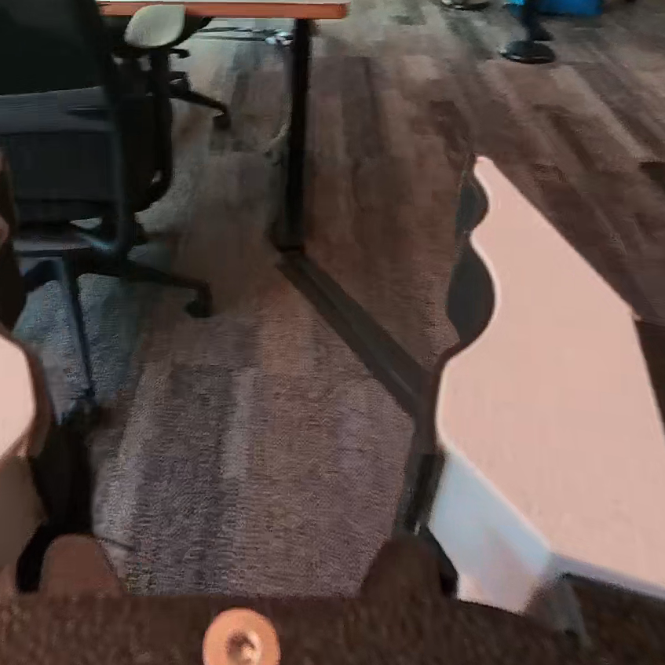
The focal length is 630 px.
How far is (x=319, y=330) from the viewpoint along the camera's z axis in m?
1.589

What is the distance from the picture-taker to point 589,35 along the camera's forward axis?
129.70 inches

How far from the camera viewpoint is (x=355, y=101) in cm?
254.2

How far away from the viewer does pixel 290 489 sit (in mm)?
1286

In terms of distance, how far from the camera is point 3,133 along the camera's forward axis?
38.67 inches

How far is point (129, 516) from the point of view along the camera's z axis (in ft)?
3.957

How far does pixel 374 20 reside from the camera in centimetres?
335.0

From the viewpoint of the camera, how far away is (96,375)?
142.1cm

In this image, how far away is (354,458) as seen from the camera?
135.4cm

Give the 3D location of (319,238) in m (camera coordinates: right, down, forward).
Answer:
(-0.049, -0.292, 1.861)
